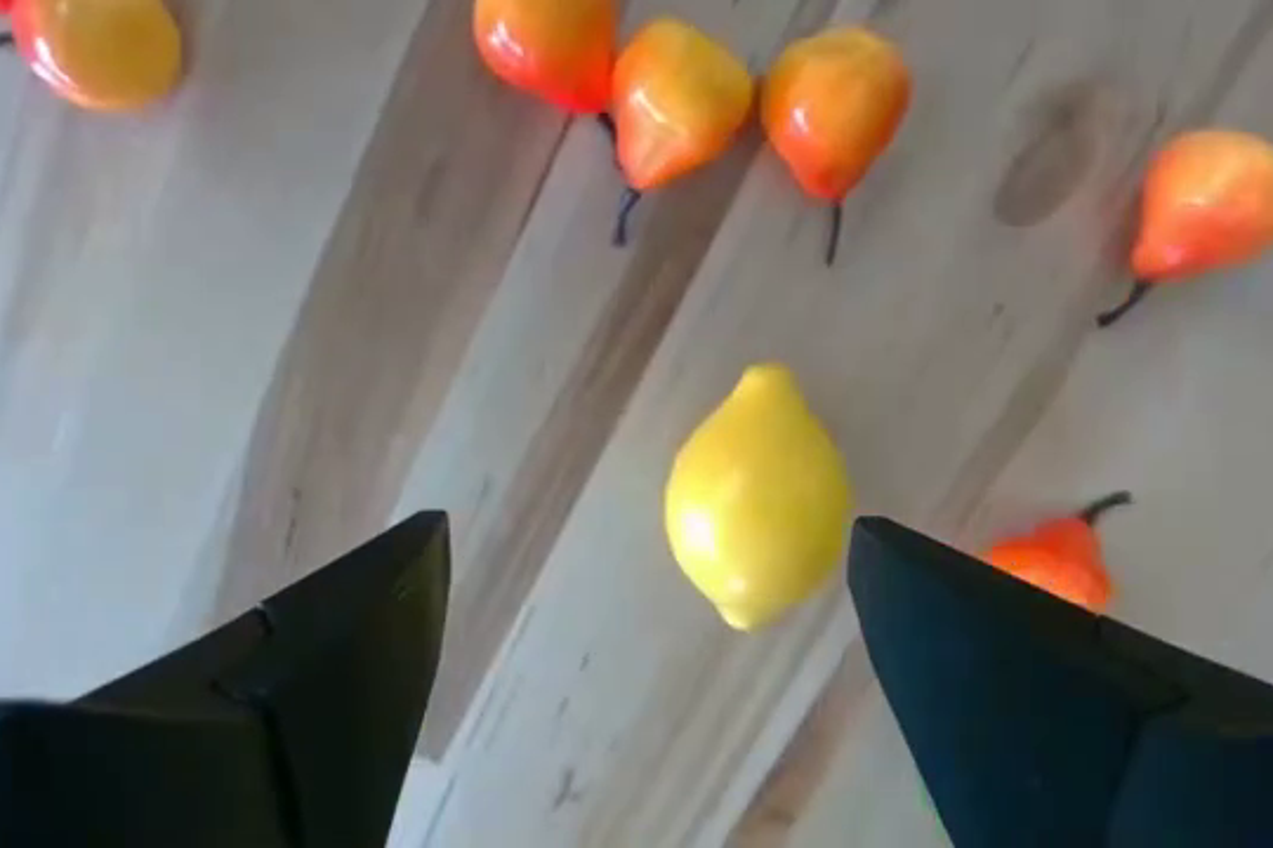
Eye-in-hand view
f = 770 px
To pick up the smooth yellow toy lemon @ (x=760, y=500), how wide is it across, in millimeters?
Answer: 46
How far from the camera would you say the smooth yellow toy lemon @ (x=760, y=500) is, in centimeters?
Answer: 17.0
